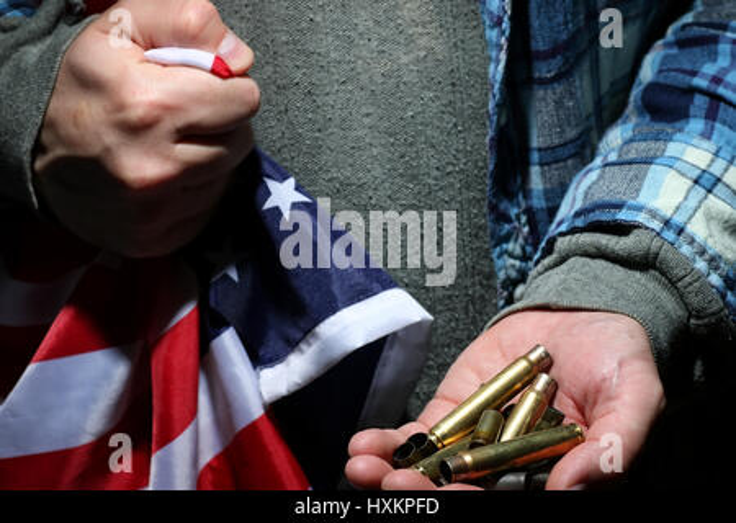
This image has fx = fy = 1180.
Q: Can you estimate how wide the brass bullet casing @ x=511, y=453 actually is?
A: 1.0 cm
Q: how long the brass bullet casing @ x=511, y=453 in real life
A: 5.8 cm
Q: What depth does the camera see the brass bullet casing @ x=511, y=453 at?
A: 47.3 cm
